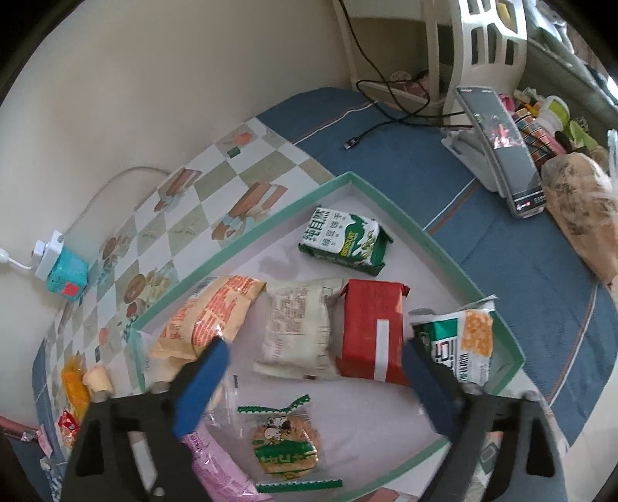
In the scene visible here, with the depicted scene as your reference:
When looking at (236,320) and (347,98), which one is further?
(347,98)

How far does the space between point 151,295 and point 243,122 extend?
328 mm

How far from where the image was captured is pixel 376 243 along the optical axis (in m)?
0.18

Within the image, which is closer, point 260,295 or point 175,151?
point 260,295

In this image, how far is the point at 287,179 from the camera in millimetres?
273

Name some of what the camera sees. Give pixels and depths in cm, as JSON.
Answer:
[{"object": "red packet", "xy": [371, 328], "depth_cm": 15.1}]

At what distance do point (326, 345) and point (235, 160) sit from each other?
305 mm

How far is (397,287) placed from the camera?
0.16 meters

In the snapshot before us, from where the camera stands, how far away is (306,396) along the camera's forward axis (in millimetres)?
163

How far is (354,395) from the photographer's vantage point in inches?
6.27

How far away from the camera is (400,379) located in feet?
0.47

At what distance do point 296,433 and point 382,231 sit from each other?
170mm

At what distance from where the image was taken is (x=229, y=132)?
0.35 metres

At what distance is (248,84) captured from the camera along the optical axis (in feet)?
1.09

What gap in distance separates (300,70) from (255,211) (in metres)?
0.36

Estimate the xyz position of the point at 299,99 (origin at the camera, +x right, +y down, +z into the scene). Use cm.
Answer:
(-2.8, -34.5, 38.3)

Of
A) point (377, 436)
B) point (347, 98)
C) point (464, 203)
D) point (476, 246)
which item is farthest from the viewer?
point (347, 98)

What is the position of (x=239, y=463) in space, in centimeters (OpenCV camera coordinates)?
(-6.3, 16.4, 14.8)
